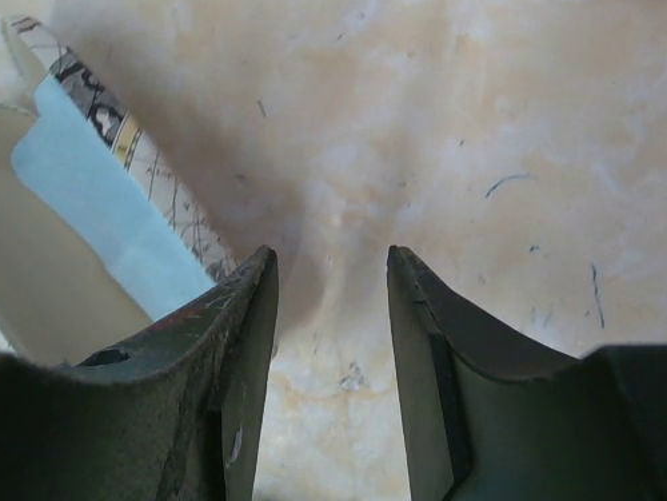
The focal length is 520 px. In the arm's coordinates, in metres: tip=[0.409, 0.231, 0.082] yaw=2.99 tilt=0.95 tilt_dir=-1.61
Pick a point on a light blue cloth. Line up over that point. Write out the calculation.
Light blue cloth: pixel (62, 160)
Spot straight below the gripper: (361, 245)
Offset right in the image ≈ -0.124 m
Offset up in the image ≈ 0.034 m
Image right, in the arm's axes = (cos(yaw), sin(yaw)) = (cos(2.99), sin(2.99)) = (-0.989, 0.151)
Image up, in the arm's axes = (-sin(yaw), cos(yaw)) = (-0.151, -0.989)
Move = offset right × image right + offset up × image up = -0.124 × (-0.989, 0.151) + 0.034 × (-0.151, -0.989) = (0.118, -0.052) m
New position = tip + move = (0.409, 0.231) + (0.118, -0.052) = (0.527, 0.179) m
Distance to move = √(0.118² + (-0.052)²) = 0.129 m
Lined up to begin with (within 0.02 m)? 0.129 ≥ 0.02, so no
